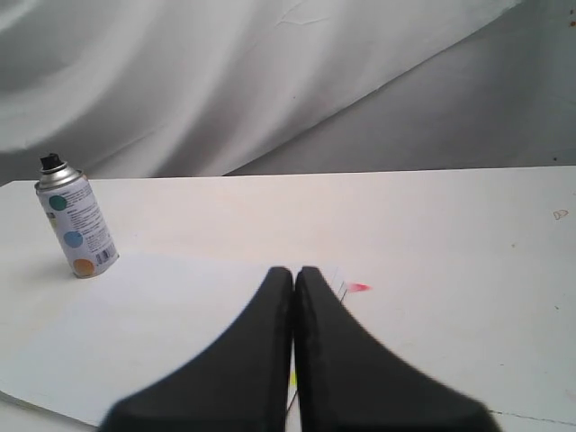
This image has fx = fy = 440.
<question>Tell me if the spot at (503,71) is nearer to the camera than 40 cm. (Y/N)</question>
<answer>N</answer>
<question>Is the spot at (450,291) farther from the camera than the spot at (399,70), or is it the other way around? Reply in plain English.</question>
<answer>That would be the spot at (399,70).</answer>
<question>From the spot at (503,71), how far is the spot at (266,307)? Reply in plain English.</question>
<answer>approx 86.0 cm</answer>
